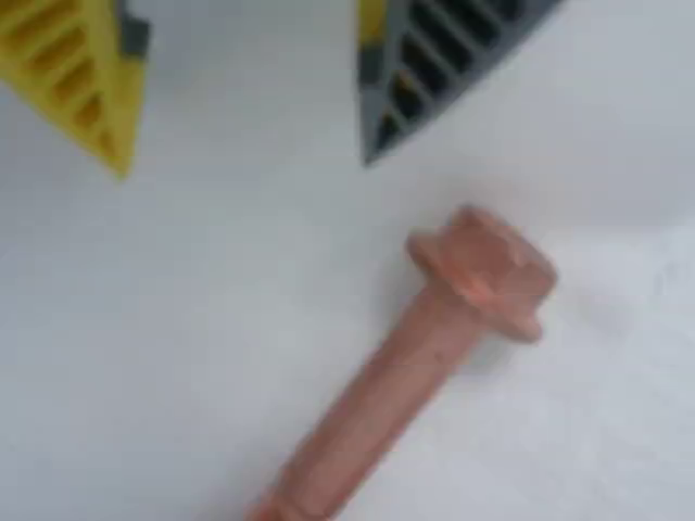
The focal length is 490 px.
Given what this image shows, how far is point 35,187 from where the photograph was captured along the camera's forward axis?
171 millimetres

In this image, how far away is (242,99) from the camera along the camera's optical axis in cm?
17.8

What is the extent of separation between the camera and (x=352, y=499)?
0.149 m

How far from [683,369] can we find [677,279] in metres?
0.029

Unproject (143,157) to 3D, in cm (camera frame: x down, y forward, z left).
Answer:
(-3.7, 17.3, 7.2)

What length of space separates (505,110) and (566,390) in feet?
0.321

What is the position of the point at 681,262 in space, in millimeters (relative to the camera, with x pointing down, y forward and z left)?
(0, 164, -112)

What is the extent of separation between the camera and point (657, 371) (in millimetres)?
157

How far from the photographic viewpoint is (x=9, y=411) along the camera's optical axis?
0.509ft

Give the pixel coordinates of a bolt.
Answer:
(478, 272)

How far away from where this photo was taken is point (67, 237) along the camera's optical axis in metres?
0.167

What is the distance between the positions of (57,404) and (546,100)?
0.194m

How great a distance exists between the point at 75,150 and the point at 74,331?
0.064 metres

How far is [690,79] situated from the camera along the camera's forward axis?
7.01 inches

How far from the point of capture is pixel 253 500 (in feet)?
0.491
